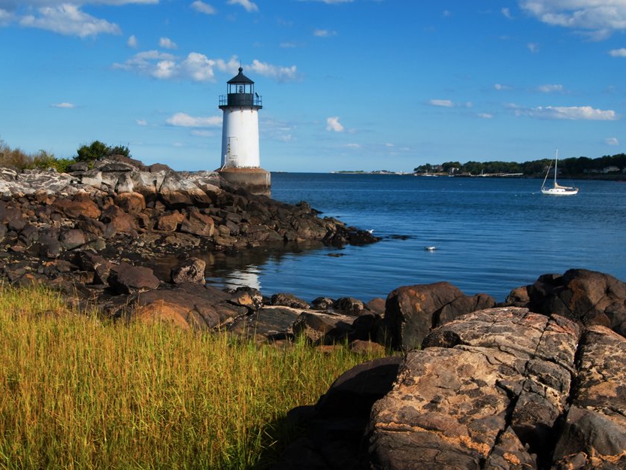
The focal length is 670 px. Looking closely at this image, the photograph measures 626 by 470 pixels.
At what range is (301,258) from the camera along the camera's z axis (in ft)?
99.5

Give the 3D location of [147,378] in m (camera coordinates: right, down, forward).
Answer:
(-1.59, 1.38, 6.46)

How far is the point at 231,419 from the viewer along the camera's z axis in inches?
227

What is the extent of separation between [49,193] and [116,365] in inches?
1070

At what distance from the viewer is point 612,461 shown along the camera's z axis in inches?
143

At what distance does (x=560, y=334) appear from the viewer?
192 inches

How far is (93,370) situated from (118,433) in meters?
1.40

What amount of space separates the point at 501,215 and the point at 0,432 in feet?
198

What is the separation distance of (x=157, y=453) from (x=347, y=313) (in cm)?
1166

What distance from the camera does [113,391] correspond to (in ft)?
20.8

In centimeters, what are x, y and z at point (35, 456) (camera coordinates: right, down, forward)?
(-217, 173, 522)

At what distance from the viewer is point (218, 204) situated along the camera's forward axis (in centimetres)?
3785

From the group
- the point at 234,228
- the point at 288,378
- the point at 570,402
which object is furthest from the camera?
the point at 234,228

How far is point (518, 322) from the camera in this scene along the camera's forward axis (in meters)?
5.07

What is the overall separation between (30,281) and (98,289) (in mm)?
1657

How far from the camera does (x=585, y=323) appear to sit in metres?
12.7

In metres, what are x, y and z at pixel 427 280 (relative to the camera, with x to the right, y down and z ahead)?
(4.19, 1.65, 24.62)

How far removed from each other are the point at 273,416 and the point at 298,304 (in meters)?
11.8

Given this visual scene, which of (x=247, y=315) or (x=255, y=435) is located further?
(x=247, y=315)

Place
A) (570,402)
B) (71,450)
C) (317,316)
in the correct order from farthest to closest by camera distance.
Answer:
1. (317,316)
2. (71,450)
3. (570,402)

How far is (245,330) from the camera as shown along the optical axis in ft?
40.5

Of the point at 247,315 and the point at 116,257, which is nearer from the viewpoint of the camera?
the point at 247,315

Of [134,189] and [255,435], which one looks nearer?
[255,435]
